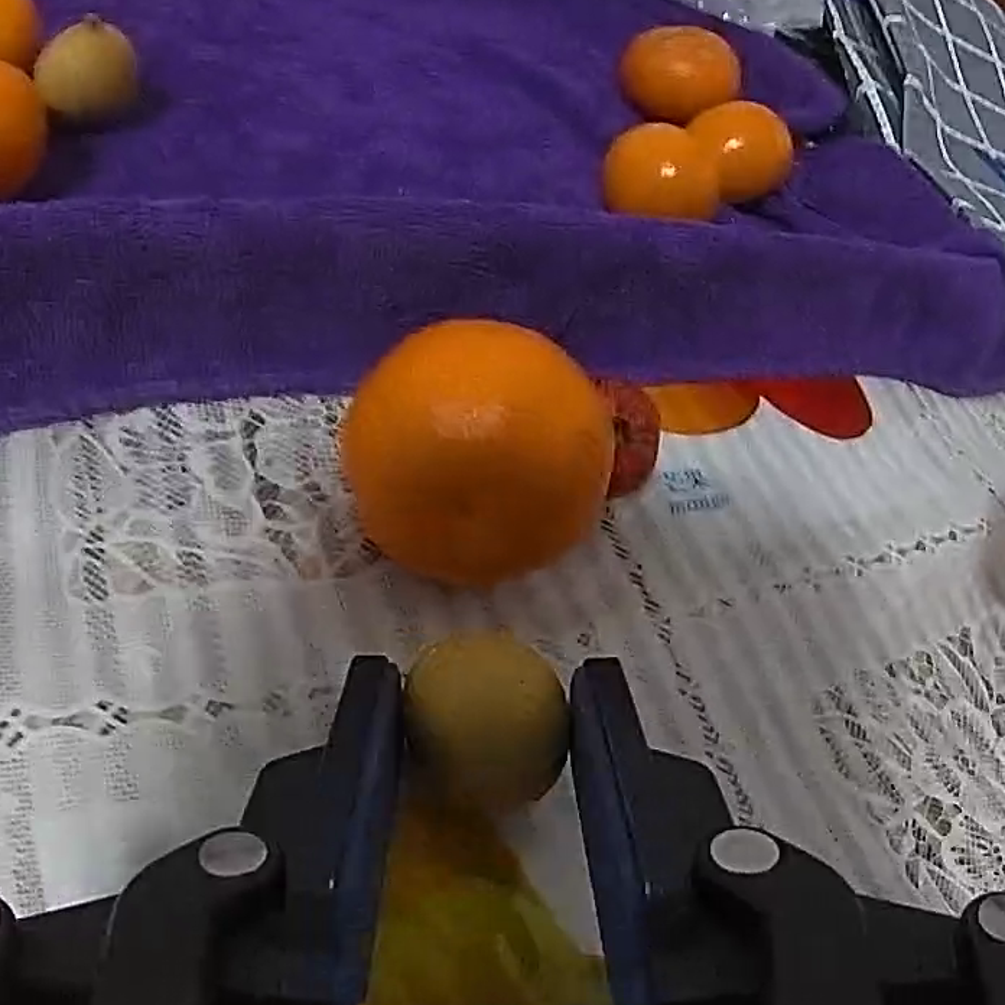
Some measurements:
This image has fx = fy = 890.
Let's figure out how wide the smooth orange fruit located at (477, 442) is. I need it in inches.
1.6
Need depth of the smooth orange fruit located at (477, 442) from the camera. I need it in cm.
12.6
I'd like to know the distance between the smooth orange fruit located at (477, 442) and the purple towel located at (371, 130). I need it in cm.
13.9
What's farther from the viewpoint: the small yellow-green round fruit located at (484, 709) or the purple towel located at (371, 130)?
purple towel
